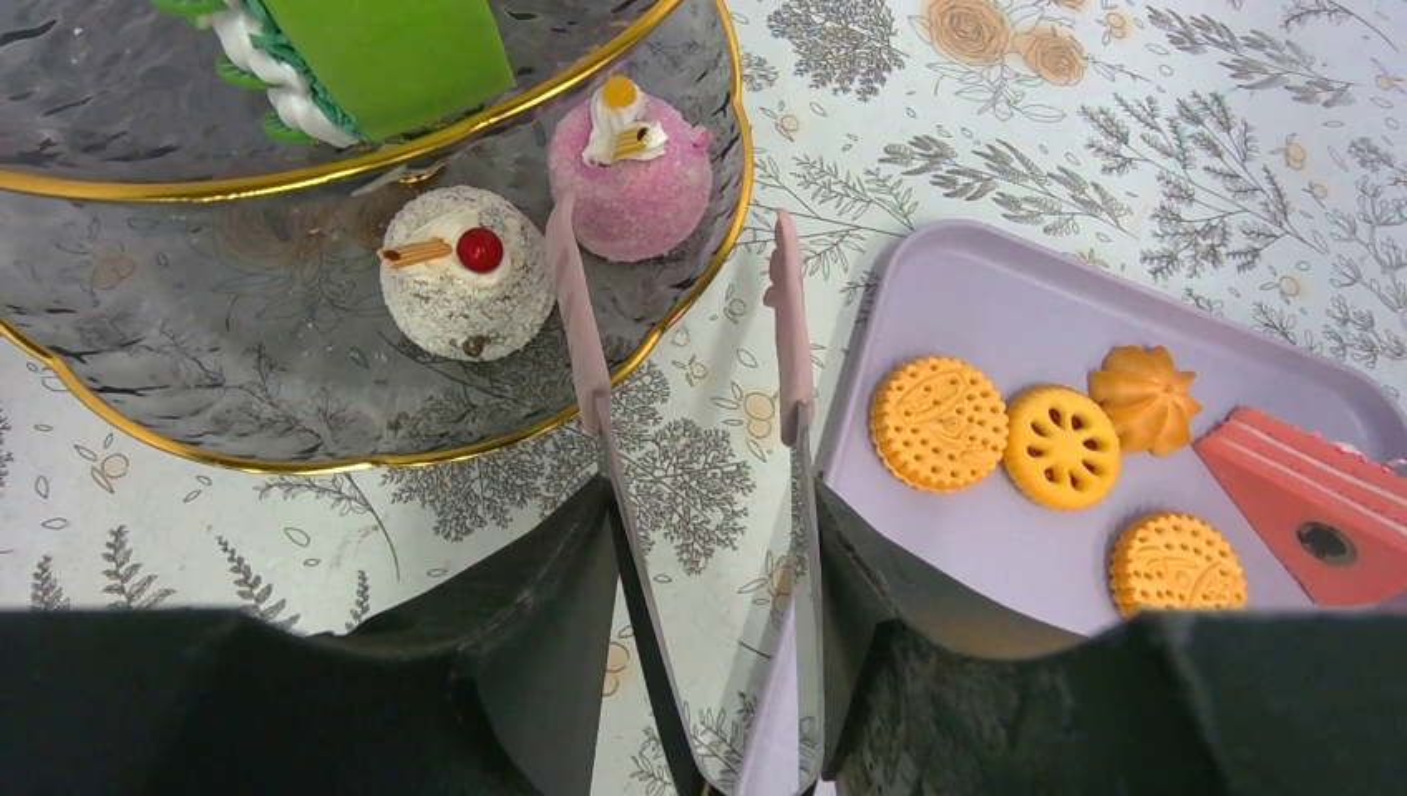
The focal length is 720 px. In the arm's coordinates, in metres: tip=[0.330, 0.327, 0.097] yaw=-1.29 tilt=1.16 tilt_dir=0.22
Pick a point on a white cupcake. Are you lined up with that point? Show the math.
White cupcake: at (455, 291)
Where the gripper would land if lowered vertically: (671, 539)
Gap right in the image ~ -0.069 m
Gap up in the image ~ 0.069 m
Image right, in the arm's axes = (cos(yaw), sin(yaw)) = (cos(-1.29), sin(-1.29)) = (0.277, -0.961)
Image up, in the arm's axes = (-sin(yaw), cos(yaw)) = (0.961, 0.277)
Move = gap right * image right + gap up * image up = -0.069 * (0.277, -0.961) + 0.069 * (0.961, 0.277) = (0.047, 0.085) m
Target = tip + move = (0.330, 0.327) + (0.047, 0.085) = (0.377, 0.412) m
Distance to move = sqrt(0.047**2 + 0.085**2) = 0.097 m
Lined up (within 0.02 m)? 0.097 >= 0.02, so no
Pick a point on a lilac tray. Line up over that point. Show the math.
Lilac tray: at (1029, 572)
Where the gripper would land if lowered vertically: (671, 539)
Gap right in the image ~ 0.124 m
Gap up in the image ~ -0.011 m
Image right, in the arm's axes = (cos(yaw), sin(yaw)) = (cos(-1.29), sin(-1.29)) = (0.277, -0.961)
Image up, in the arm's axes = (-sin(yaw), cos(yaw)) = (0.961, 0.277)
Move = gap right * image right + gap up * image up = 0.124 * (0.277, -0.961) + (-0.011) * (0.961, 0.277) = (0.024, -0.122) m
Target = tip + move = (0.330, 0.327) + (0.024, -0.122) = (0.354, 0.205) m
Distance to move = sqrt(0.024**2 + (-0.122)**2) = 0.124 m
Lined up before the move (within 0.02 m)? 0.124 >= 0.02, so no
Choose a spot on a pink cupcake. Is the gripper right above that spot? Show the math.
Pink cupcake: at (629, 153)
Where the gripper would land if lowered vertically: (671, 539)
Gap right in the image ~ -0.018 m
Gap up in the image ~ 0.109 m
Image right, in the arm's axes = (cos(yaw), sin(yaw)) = (cos(-1.29), sin(-1.29)) = (0.277, -0.961)
Image up, in the arm's axes = (-sin(yaw), cos(yaw)) = (0.961, 0.277)
Move = gap right * image right + gap up * image up = -0.018 * (0.277, -0.961) + 0.109 * (0.961, 0.277) = (0.100, 0.047) m
Target = tip + move = (0.330, 0.327) + (0.100, 0.047) = (0.430, 0.374) m
Distance to move = sqrt(0.100**2 + 0.047**2) = 0.110 m
Lined up (within 0.02 m)? 0.110 >= 0.02, so no
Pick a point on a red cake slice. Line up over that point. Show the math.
Red cake slice: at (1311, 504)
Where the gripper would land if lowered vertically: (671, 539)
Gap right in the image ~ 0.216 m
Gap up in the image ~ 0.010 m
Image right, in the arm's axes = (cos(yaw), sin(yaw)) = (cos(-1.29), sin(-1.29)) = (0.277, -0.961)
Image up, in the arm's axes = (-sin(yaw), cos(yaw)) = (0.961, 0.277)
Move = gap right * image right + gap up * image up = 0.216 * (0.277, -0.961) + 0.010 * (0.961, 0.277) = (0.069, -0.205) m
Target = tip + move = (0.330, 0.327) + (0.069, -0.205) = (0.399, 0.122) m
Distance to move = sqrt(0.069**2 + (-0.205)**2) = 0.216 m
Lined up before the move (within 0.02 m)? 0.216 >= 0.02, so no
